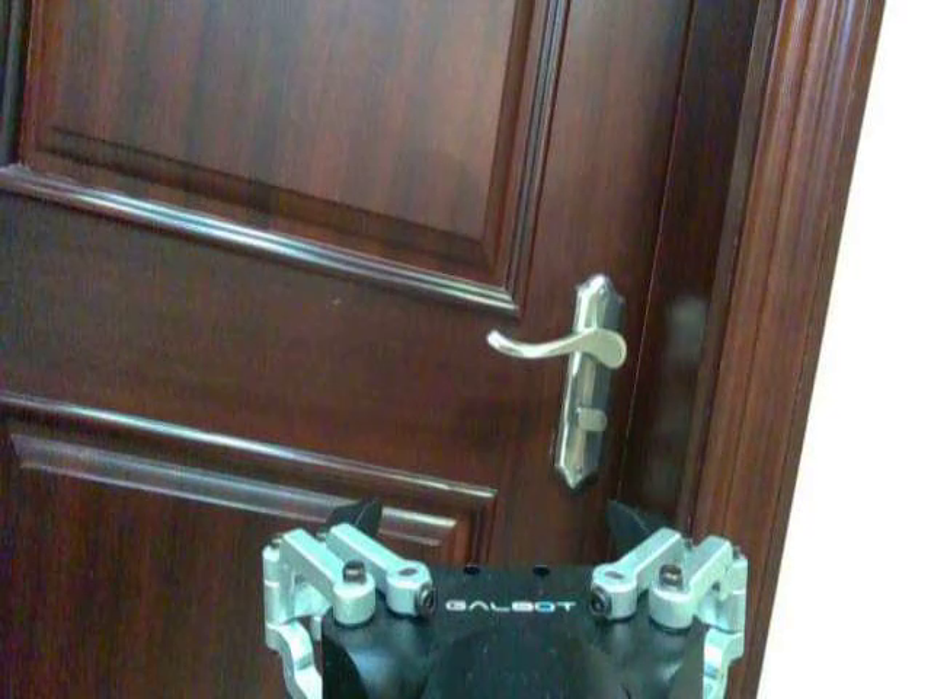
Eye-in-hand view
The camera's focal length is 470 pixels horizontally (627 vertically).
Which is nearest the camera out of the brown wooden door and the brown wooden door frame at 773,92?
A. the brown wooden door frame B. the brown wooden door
A. the brown wooden door frame
